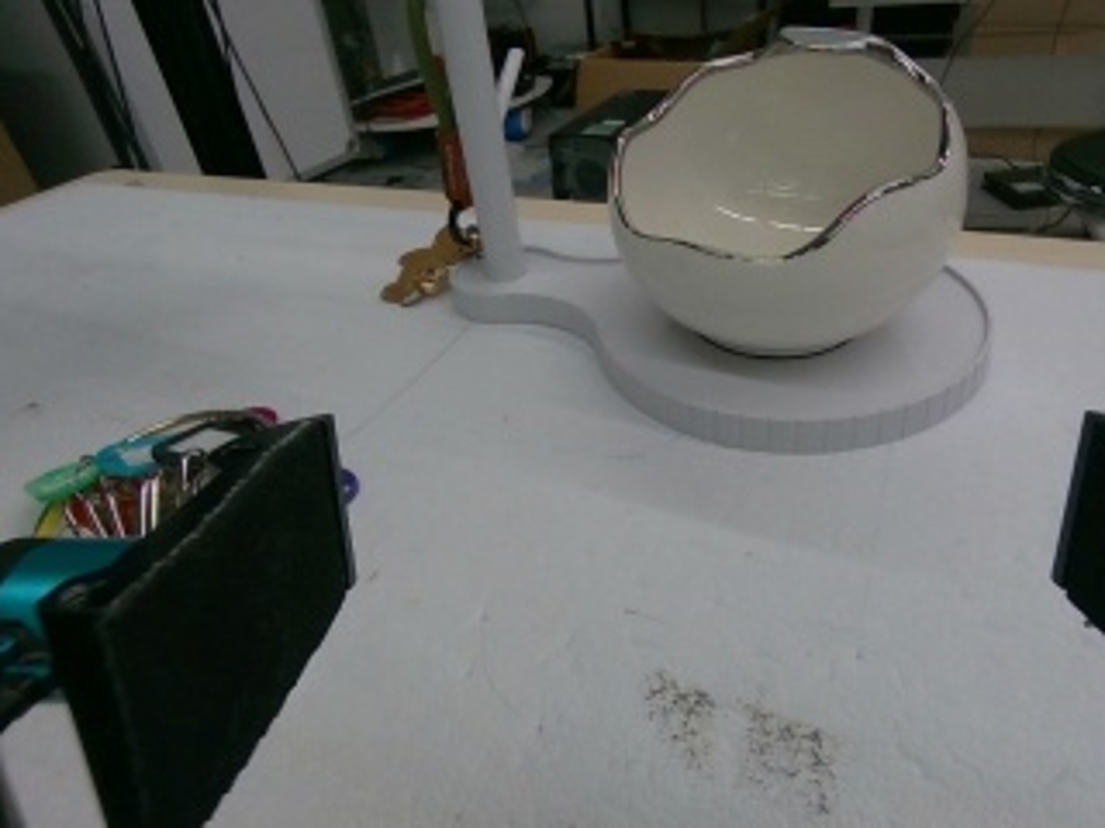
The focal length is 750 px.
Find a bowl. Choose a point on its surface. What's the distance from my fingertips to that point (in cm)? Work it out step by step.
Where the fingertips would meet: pixel (680, 456), depth ≈ 11.2 cm
Bowl: pixel (789, 191), depth ≈ 33.2 cm
Forward = object depth - fingertip depth = 33.2 - 11.2 = 22.0 cm
Right of the fingertips ≈ 6.5 cm
Down from the fingertips ≈ -10.5 cm
Distance = √(forward² + right² + down²) = √(22.0² + 6.5² + (-10.5)²) = 25.2 cm
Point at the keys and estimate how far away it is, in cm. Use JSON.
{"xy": [132, 474], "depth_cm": 25.8}
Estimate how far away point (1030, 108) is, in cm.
179.0
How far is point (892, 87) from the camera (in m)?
0.281
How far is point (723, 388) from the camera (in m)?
0.287
